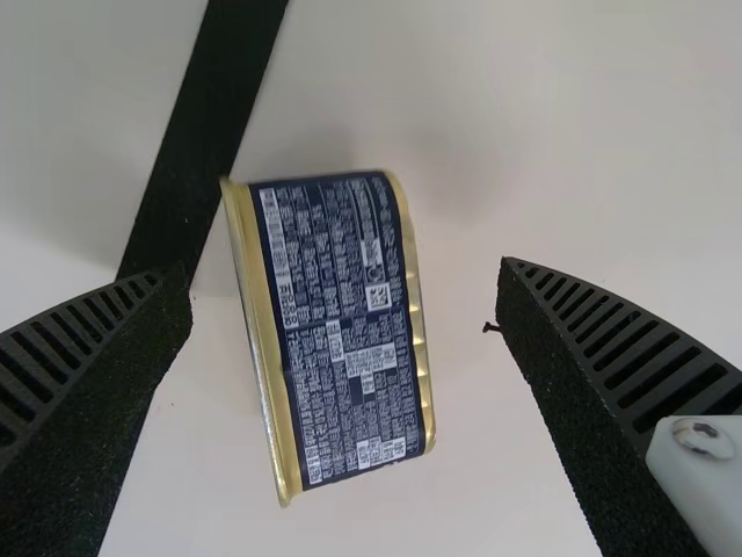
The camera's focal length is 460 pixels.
Is the can at (322, 244) narrower than 3.8 cm or not?
A: Yes
B: No
B
Right or left? Which way must the black strip at (238, 31) be moved for it to appear horizontally centred in the photo?
A: right
B: left
A
In camera-relative terms, what left/right, up/down and forward/back movement carries the black strip at (238, 31) to the position of the can at (322, 244)?
A: 3 cm right, 7 cm up, 3 cm back
B: 3 cm left, 7 cm down, 3 cm back
C: 3 cm left, 7 cm up, 3 cm back
D: 3 cm right, 7 cm down, 3 cm back
D
